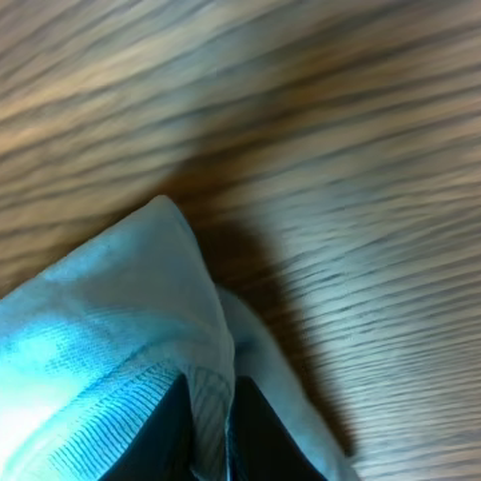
Input: Quick sanity check: is the blue cloth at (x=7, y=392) closer than 0.92in to the end effector tips? Reply YES or NO.
Output: NO
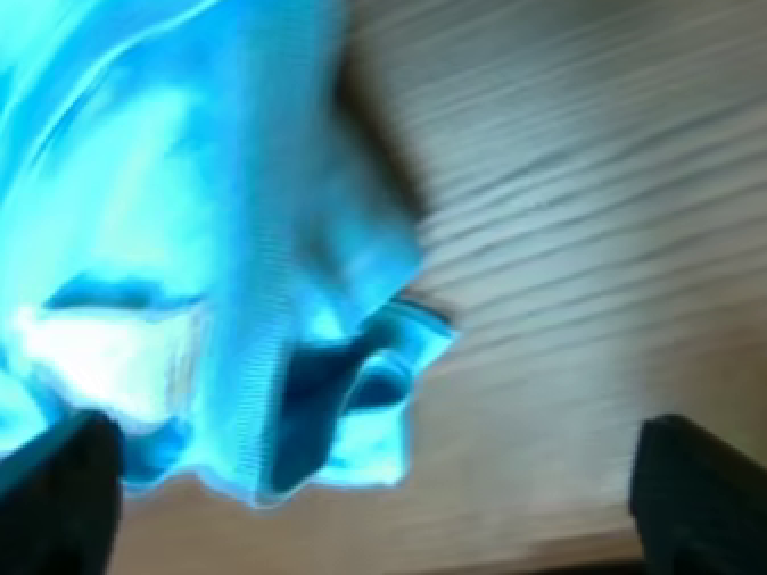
Input: Quick sanity check: is the blue cloth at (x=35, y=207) closer than 7.6in to the end effector tips? Reply YES or NO.
Output: YES
